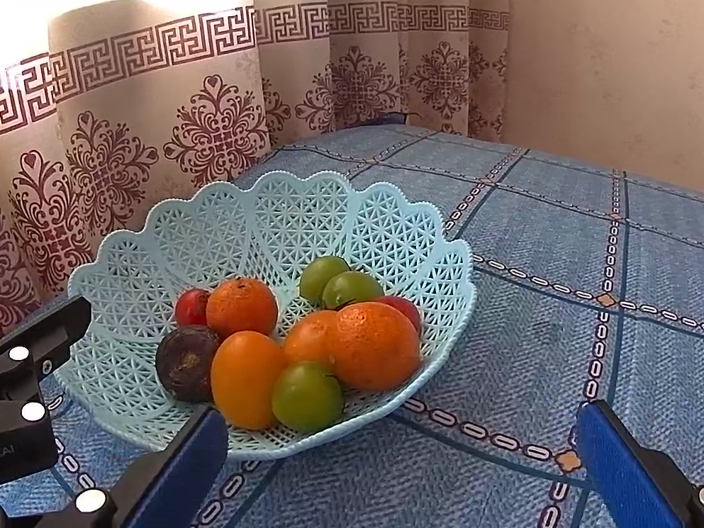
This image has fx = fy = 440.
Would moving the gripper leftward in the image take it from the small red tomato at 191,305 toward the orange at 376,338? no
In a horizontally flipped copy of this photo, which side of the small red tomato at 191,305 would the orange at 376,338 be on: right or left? left
